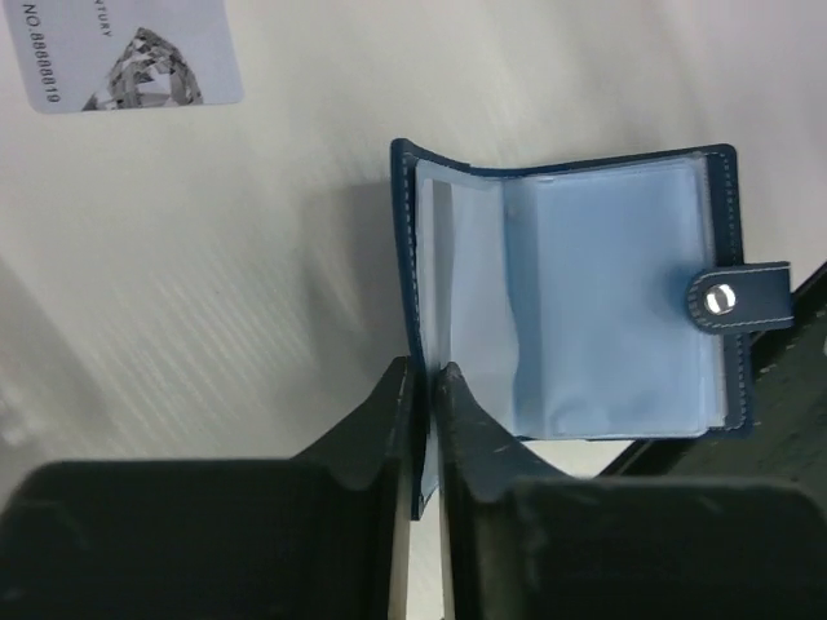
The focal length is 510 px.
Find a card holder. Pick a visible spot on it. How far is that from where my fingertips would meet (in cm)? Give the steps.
Where the fingertips would meet: at (423, 375), depth ≈ 14.9 cm
Card holder: at (589, 293), depth ≈ 17.8 cm
Ahead = object depth − fingertip depth = 17.8 − 14.9 = 2.9 cm
Right of the fingertips ≈ 5.9 cm
Down from the fingertips ≈ -2.5 cm
Straight-line distance = √(ahead² + right² + down²) = √(2.9² + 5.9² + (-2.5)²) = 7.0 cm
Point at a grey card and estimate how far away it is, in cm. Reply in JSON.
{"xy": [91, 54], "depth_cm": 13.5}
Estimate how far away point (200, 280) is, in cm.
14.8
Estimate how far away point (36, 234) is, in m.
0.132
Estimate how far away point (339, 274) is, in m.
0.165
